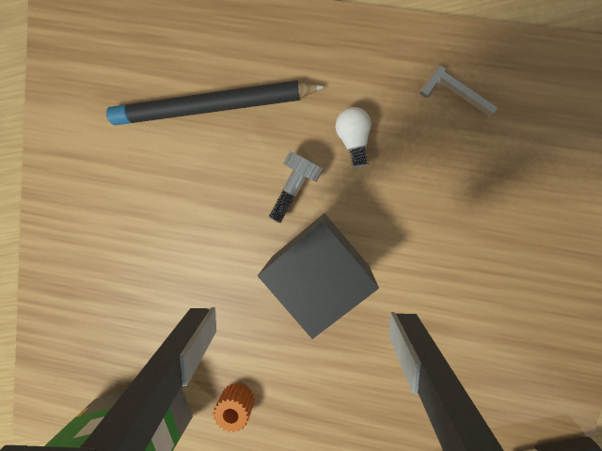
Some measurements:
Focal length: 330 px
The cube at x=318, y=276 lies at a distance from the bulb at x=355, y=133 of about 0.09 metres.
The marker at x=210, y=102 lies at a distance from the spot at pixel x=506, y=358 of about 0.26 metres.
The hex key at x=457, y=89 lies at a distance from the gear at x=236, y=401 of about 0.25 metres.
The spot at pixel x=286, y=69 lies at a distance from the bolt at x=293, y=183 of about 0.07 metres.
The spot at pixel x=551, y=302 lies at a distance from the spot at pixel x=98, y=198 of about 0.32 metres.
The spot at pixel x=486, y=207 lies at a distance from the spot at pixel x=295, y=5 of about 0.18 metres.
